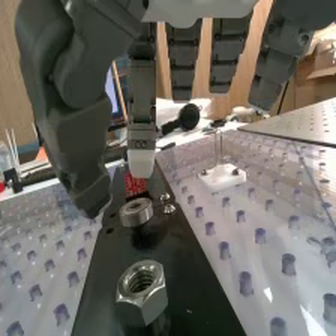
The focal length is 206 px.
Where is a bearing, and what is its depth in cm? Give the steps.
Location: (137, 219)
Edges: (120, 213), (152, 213)
Size in pixels = 152 - 120 = 32 px
Real size ≈ 2.2 cm
Distance = focal length × real size / size in pixels = 206 × 2.2 / 32 = 14.2 cm
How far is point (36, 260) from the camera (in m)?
0.167
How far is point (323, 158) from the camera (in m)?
0.203
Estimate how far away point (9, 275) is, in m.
0.156
